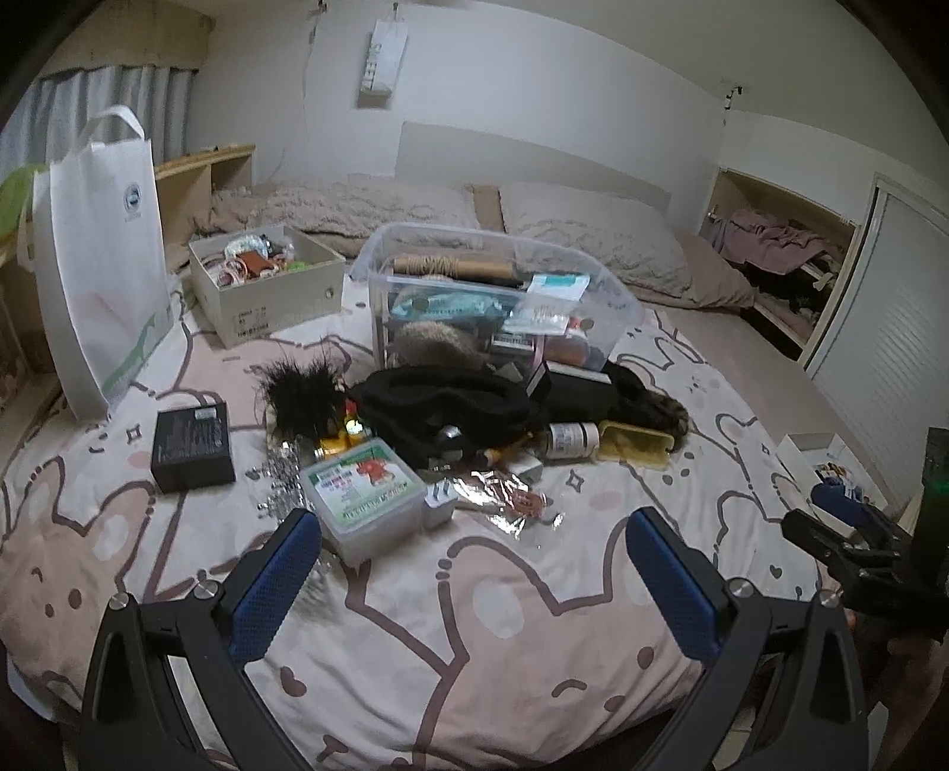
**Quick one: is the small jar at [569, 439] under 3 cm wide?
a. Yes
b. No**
b

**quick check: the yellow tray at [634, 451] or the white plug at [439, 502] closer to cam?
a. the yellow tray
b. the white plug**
b

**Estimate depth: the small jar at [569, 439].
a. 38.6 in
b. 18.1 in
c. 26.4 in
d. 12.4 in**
b

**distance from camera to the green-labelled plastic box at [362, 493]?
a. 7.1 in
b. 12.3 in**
b

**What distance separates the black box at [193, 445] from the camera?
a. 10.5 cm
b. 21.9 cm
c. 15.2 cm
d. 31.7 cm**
d

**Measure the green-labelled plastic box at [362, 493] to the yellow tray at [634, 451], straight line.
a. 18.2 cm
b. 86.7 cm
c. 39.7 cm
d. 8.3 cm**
c

